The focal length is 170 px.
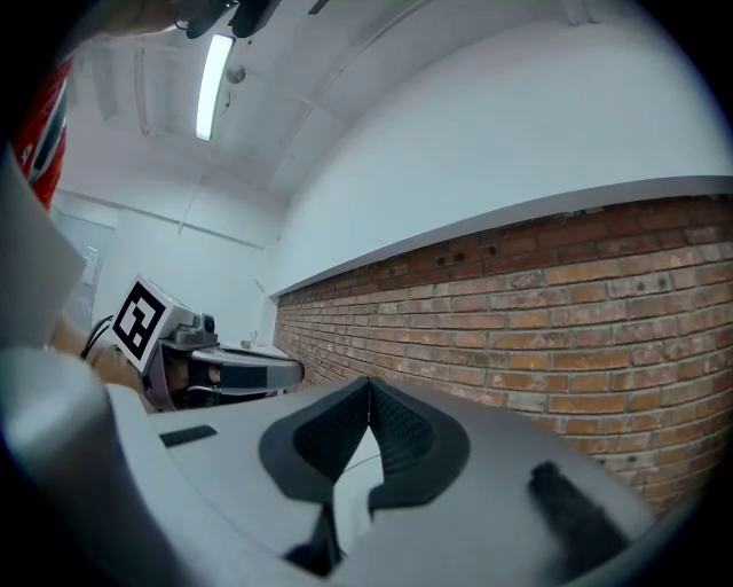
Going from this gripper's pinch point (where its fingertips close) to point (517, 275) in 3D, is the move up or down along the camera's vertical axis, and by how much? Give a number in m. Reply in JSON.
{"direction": "up", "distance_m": 0.107}

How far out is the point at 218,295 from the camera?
71.54 inches

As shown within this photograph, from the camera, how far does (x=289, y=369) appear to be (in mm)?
144

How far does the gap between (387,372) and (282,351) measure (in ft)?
5.10

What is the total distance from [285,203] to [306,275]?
2191 mm

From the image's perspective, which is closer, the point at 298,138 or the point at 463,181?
the point at 463,181

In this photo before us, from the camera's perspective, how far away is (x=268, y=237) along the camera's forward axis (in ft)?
7.81

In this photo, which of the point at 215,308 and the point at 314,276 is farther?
the point at 215,308

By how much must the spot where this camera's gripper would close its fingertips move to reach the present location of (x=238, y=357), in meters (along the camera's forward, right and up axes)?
(0.025, -0.114, -0.006)

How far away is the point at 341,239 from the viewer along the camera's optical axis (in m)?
0.95

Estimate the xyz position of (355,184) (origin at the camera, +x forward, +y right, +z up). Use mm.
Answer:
(1000, -95, 700)

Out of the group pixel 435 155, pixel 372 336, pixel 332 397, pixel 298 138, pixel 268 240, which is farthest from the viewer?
pixel 268 240

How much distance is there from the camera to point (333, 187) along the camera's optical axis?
1262 millimetres

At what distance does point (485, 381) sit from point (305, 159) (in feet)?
9.12

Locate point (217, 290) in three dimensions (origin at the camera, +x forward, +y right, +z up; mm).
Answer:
(1811, -1985, 34)

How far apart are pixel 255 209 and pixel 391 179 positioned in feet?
8.26

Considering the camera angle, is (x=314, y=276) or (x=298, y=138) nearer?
(x=314, y=276)

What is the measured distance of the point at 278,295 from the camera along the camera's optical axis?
6.764ft

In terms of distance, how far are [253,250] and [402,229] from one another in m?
2.44

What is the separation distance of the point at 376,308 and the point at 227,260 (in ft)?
7.56

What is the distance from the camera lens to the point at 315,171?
1.94 meters

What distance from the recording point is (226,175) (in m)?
1.89

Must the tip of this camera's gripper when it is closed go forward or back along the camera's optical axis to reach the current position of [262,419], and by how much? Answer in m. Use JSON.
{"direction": "back", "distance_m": 0.058}

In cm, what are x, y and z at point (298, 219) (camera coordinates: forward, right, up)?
(182.7, -83.2, 85.2)

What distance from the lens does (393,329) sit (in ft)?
2.44

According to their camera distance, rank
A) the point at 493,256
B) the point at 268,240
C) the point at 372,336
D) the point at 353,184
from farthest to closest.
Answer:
the point at 268,240
the point at 353,184
the point at 372,336
the point at 493,256

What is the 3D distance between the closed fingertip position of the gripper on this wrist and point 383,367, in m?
0.69
